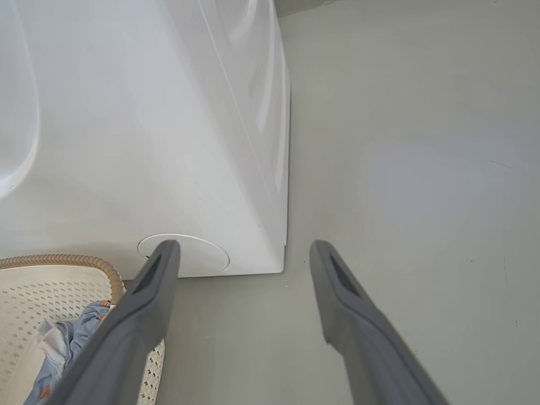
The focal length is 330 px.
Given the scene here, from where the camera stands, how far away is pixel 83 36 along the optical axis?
165 mm

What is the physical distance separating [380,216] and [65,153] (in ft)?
1.180

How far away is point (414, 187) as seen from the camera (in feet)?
1.460

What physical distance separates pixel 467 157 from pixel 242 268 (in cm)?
32.6

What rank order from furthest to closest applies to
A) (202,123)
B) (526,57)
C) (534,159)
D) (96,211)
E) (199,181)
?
(526,57)
(534,159)
(96,211)
(199,181)
(202,123)

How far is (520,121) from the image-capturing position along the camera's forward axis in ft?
1.514

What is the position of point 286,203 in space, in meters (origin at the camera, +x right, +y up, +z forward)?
(0.022, 0.000, 0.453)

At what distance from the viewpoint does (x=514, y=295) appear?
34.7cm

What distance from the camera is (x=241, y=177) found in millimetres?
262

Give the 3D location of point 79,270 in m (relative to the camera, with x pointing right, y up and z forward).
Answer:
(-0.208, -0.075, 0.341)

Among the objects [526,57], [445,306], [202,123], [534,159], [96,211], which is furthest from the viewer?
[526,57]

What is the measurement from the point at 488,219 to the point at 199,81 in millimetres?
366

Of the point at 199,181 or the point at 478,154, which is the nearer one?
the point at 199,181

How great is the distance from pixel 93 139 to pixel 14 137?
0.277ft

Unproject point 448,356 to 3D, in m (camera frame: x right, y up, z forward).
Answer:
(0.169, -0.146, 0.329)

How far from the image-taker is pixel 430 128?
49.3cm

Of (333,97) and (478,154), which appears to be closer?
(478,154)

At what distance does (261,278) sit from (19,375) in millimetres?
370

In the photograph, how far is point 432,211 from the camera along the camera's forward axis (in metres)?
0.419

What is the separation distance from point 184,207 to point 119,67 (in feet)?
0.454

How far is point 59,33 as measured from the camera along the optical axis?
164mm

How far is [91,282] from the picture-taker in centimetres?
36.2

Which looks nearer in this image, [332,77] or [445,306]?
[445,306]
